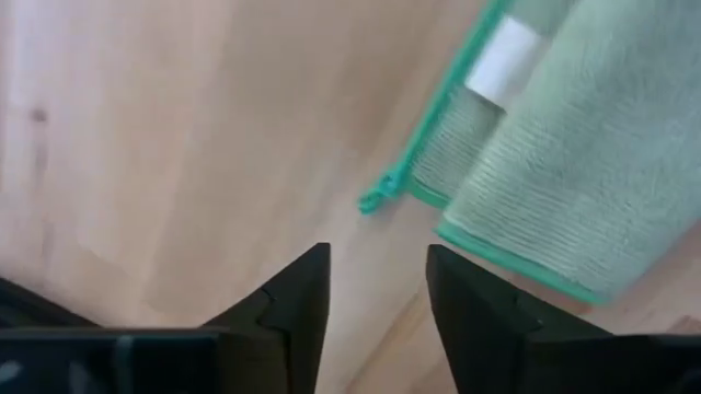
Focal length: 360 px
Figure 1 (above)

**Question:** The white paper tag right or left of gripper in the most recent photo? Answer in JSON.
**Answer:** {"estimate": "right"}

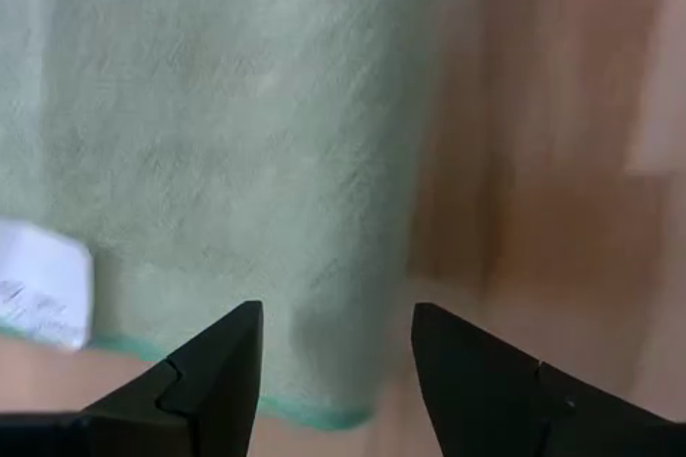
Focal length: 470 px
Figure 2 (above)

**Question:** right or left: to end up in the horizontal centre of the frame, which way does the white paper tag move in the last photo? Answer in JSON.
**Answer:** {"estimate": "right"}

